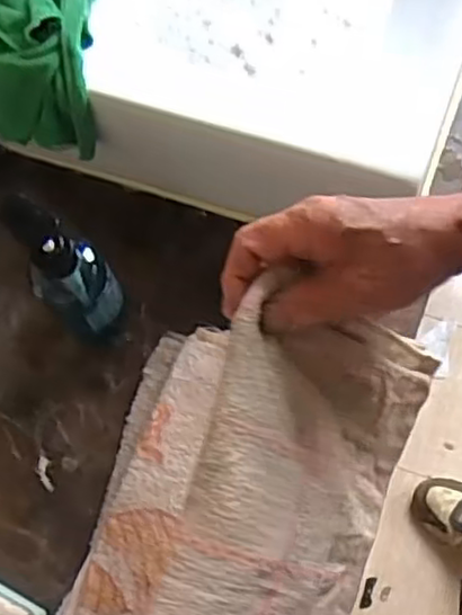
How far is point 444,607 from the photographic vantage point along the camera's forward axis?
1270mm

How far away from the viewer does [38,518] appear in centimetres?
69.6

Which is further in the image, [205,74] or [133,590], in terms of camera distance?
[205,74]

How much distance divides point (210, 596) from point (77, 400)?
342 mm

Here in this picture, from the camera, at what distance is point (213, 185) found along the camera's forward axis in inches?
29.43

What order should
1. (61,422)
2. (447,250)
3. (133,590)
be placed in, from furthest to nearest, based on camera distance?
(61,422), (133,590), (447,250)

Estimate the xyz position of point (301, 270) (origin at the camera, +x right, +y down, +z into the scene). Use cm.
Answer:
(4.5, -2.1, 47.9)

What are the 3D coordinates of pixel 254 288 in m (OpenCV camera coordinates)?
(0.015, -0.009, 0.468)

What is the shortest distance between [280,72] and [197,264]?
0.646 ft

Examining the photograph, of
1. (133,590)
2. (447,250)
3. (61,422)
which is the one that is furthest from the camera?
(61,422)

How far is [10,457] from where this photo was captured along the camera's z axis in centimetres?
72.9

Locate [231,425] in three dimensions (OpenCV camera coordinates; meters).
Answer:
(0.001, 0.072, 0.451)

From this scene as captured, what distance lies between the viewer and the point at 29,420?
74.3 cm

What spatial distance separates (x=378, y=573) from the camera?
4.249ft

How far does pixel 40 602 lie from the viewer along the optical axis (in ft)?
2.194

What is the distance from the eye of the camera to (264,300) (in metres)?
0.470

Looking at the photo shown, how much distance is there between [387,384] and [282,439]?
95mm

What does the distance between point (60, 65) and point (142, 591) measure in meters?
0.455

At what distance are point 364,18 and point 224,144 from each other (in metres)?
0.205

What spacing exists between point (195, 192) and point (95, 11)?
184mm

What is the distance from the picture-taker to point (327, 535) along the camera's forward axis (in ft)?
1.600
